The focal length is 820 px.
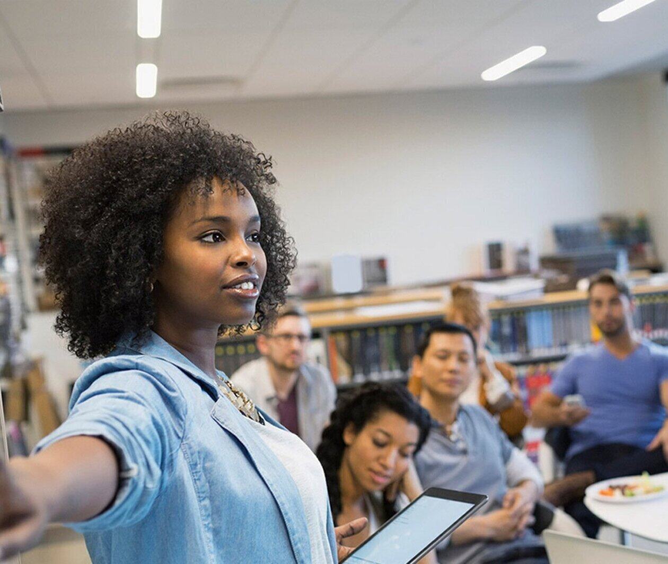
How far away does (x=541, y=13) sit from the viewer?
12.5ft

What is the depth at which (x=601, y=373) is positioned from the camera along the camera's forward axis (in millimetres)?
3820

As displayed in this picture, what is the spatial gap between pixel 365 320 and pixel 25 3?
239cm

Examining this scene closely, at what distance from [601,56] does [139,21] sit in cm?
357

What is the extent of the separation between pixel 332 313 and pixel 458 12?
191 centimetres

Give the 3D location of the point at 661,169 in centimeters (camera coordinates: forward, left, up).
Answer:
(759, -305, 105)

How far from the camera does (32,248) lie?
6.80 meters

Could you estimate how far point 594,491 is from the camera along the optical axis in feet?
8.95

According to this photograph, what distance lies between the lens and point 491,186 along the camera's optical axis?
7.46 metres

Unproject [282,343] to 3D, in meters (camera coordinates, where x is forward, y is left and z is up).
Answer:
(3.67, 0.23, -0.28)

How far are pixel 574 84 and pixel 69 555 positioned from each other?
20.3 ft

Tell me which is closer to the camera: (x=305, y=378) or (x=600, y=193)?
(x=305, y=378)

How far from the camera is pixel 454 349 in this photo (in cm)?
302

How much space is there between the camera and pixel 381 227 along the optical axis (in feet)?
23.8

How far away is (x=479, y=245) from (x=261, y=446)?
21.6 feet

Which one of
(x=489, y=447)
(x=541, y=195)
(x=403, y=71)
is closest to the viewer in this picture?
(x=489, y=447)

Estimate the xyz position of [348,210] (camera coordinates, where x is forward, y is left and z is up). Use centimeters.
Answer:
(721, -13, 64)

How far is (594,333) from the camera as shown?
16.8 ft

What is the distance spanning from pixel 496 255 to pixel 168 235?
656 cm

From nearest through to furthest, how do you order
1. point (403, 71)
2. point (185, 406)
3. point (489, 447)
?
point (185, 406)
point (489, 447)
point (403, 71)

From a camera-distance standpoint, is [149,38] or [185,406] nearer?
[185,406]

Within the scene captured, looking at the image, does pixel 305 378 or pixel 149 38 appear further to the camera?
pixel 149 38

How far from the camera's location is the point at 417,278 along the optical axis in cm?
728
